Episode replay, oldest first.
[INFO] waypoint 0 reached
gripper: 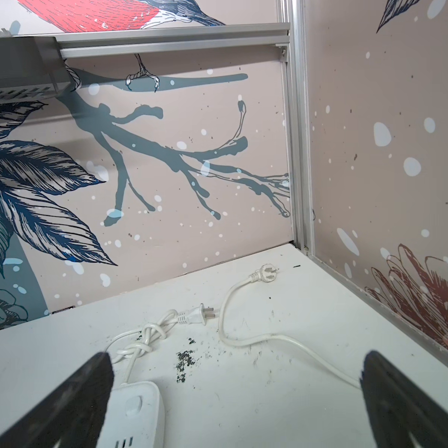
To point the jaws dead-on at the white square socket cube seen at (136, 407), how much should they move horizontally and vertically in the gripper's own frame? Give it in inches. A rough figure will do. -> left: 4 in; down: 7 in
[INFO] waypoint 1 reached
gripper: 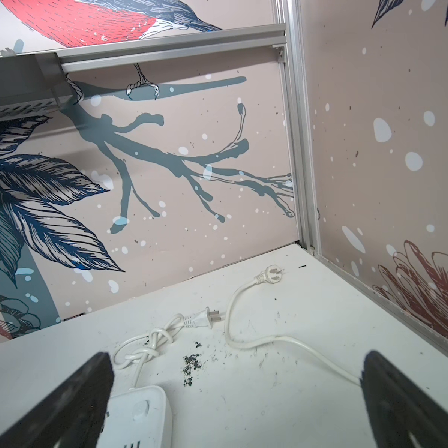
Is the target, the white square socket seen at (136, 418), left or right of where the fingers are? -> left
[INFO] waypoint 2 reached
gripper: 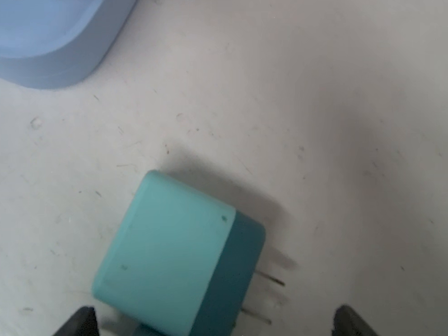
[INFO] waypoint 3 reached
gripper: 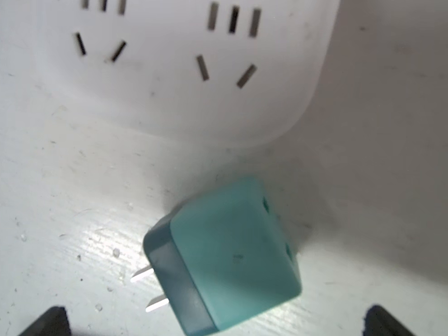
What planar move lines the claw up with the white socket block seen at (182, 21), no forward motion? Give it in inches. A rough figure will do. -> left: 0 in; up: 3 in
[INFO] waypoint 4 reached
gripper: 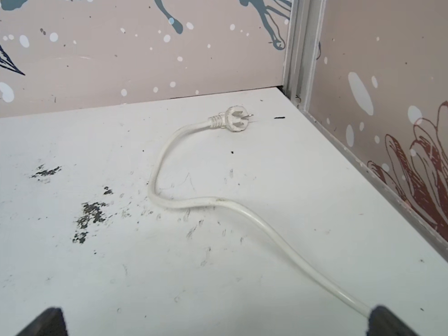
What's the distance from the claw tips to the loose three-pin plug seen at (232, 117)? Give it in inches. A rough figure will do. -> 12 in
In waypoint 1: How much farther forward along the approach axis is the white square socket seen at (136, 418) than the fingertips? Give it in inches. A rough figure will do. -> 3 in
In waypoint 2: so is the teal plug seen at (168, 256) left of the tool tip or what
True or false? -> true
